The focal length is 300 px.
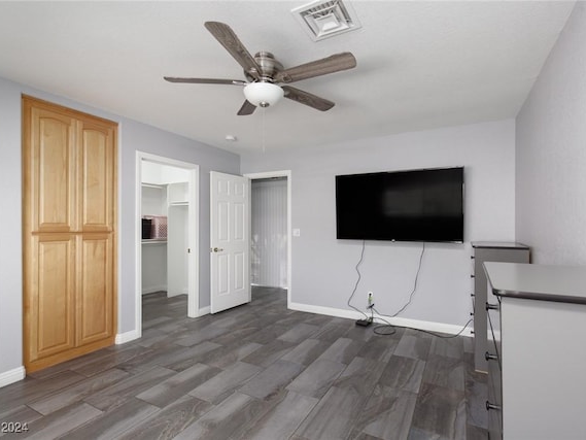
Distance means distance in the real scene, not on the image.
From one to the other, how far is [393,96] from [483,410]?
251cm

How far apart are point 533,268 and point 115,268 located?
3.55 metres

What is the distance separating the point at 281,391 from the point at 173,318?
93.3 inches

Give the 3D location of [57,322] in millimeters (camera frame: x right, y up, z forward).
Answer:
(-2148, -930, 2825)

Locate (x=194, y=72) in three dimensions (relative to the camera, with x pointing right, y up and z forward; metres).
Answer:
(-0.75, 1.11, 2.32)

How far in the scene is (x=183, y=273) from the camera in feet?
18.0

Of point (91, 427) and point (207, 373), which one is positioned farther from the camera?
point (207, 373)

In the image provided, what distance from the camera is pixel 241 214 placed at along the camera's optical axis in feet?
15.7

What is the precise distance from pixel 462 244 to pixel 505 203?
2.01 feet

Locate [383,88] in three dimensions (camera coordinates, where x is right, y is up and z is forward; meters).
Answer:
(0.76, 1.10, 2.53)

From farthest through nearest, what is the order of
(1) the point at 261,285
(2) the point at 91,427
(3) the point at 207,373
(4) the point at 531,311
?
(1) the point at 261,285
(3) the point at 207,373
(2) the point at 91,427
(4) the point at 531,311

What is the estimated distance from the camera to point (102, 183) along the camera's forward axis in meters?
3.16

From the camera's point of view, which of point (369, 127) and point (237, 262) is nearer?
point (369, 127)

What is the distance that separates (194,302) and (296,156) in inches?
99.7

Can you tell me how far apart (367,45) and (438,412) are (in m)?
2.46

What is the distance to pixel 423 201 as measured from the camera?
11.5 feet

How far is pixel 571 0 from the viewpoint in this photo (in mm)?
1507

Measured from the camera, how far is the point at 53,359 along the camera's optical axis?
2.81 meters

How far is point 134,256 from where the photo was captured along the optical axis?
3.44 metres

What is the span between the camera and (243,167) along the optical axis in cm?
503

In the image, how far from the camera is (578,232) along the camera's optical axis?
4.89 ft

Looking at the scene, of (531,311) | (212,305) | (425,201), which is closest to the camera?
(531,311)

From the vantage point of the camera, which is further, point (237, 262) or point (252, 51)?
point (237, 262)
